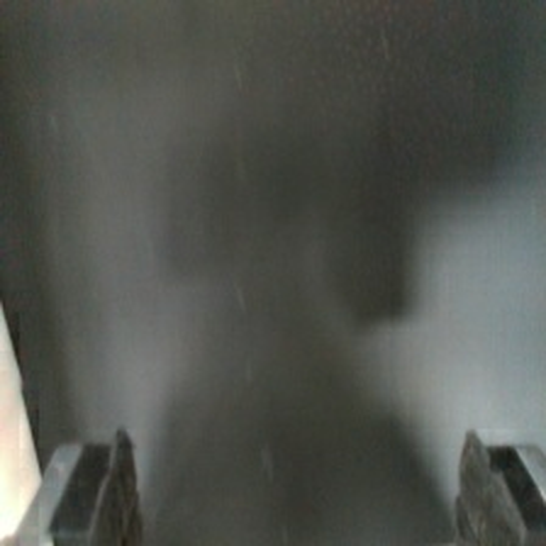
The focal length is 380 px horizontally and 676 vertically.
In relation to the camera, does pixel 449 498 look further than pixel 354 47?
Yes

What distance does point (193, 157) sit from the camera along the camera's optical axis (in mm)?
101

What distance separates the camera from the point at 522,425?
113 mm

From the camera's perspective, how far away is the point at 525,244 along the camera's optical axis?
10.4cm

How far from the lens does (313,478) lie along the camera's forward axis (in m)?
0.118

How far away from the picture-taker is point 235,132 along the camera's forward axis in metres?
0.100

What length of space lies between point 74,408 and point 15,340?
1.9cm

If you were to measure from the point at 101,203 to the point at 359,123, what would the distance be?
6.9 centimetres

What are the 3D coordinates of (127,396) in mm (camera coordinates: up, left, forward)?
(-21, 44, 113)

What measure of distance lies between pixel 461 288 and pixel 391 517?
4.5 cm

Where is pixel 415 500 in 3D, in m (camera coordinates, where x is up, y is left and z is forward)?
(-0.040, -0.042, 0.118)

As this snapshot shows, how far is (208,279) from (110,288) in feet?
0.089

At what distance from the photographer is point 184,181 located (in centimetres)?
10.2

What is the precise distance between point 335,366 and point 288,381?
14mm

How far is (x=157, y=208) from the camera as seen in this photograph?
10.4 cm

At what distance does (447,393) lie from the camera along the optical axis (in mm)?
112

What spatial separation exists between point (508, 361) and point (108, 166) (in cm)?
11.4

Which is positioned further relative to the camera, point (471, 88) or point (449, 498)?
point (449, 498)

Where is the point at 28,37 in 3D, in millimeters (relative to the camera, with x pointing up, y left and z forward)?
(32, 62, 96)

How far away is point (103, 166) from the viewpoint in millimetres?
102
